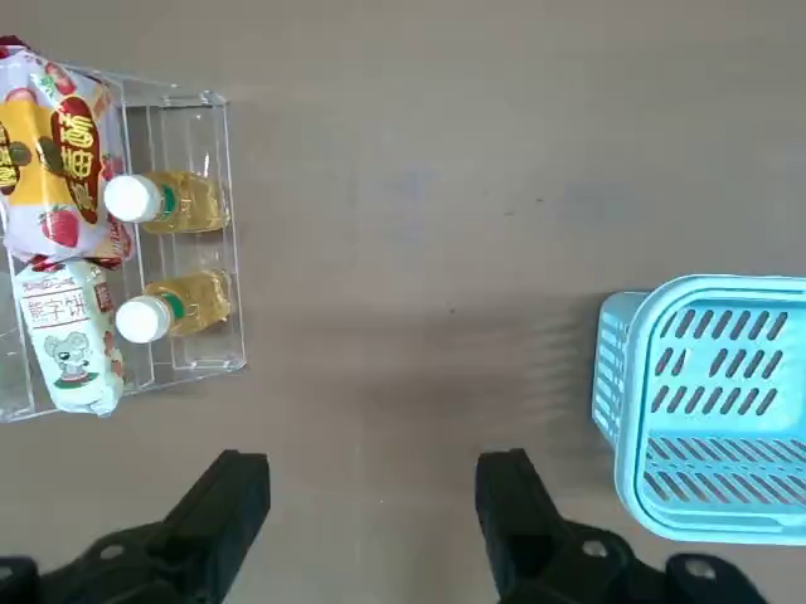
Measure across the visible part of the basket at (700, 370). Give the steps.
True span ≈ 22.9 cm
Edge pixels: (699, 276), (699, 540)
Span in pixels = 540 − 276 = 264 px
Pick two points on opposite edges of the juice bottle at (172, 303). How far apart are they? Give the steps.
True span ≈ 5.8 cm
Edge pixels: (166, 279), (180, 335)
Span in pixels = √((180 − 166)² + (335 − 279)²) = 58 px
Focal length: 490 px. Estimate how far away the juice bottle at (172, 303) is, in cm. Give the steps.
Depth = focal length × true span ÷ span in pixels = 490 × 5.8 ÷ 58 = 49.0 cm
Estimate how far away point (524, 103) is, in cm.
54.2
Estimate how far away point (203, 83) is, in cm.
54.3
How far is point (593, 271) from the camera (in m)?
0.569
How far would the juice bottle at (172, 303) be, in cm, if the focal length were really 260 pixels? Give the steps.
Depth = focal length × true span ÷ span in pixels = 260 × 5.8 ÷ 58 = 26.0 cm
